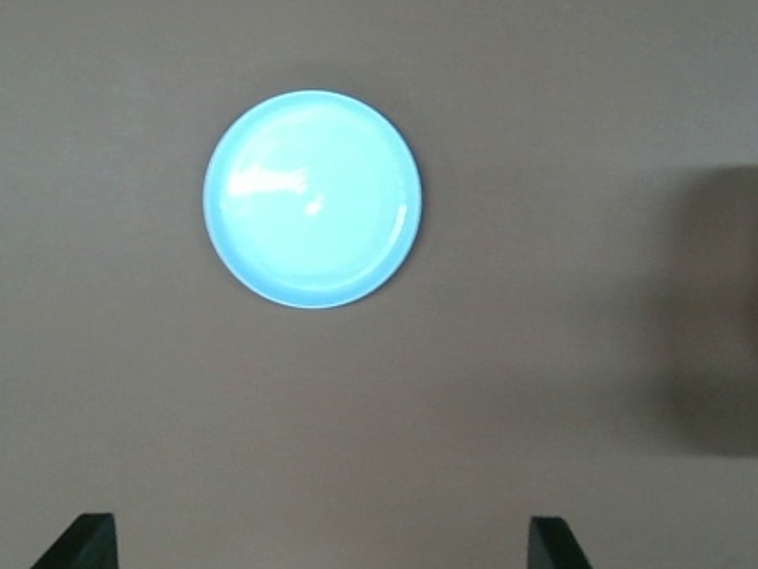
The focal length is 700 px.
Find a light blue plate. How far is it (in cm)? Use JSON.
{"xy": [314, 177], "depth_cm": 60.6}
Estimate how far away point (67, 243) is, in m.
0.627
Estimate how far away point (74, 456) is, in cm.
64.6
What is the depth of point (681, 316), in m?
0.614
